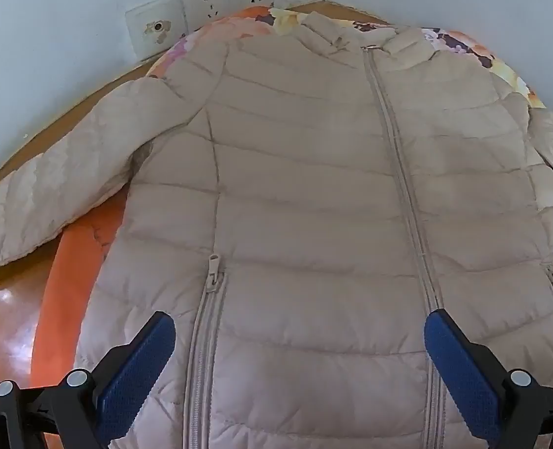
The estimated depth of point (281, 26) from the camera is 36.8 cm.
Looking through the camera, point (137, 170) is about 22.2 cm away.
The distance from the camera to point (175, 99) is 26.0 cm.
Of point (196, 120) and point (59, 359), the one in front from the camera's view is point (59, 359).
Measured point to point, point (281, 26) and point (217, 73) are 16.4 cm apart.
Measured in 3D, the distance from point (137, 170) to point (196, 120) is 6.6 cm.
